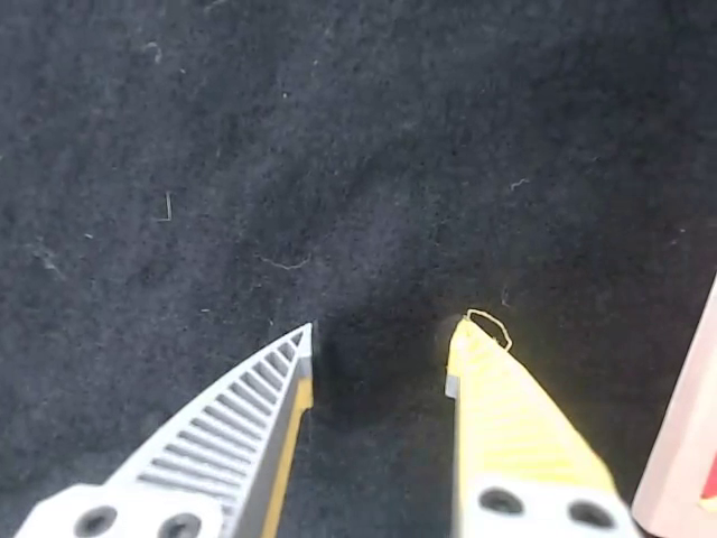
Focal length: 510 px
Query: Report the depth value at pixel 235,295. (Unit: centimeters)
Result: 12
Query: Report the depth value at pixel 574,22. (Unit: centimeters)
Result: 12
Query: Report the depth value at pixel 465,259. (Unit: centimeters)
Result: 12
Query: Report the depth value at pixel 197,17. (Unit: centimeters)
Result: 12
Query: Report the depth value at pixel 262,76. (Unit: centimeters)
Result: 12
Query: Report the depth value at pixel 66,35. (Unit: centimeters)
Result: 12
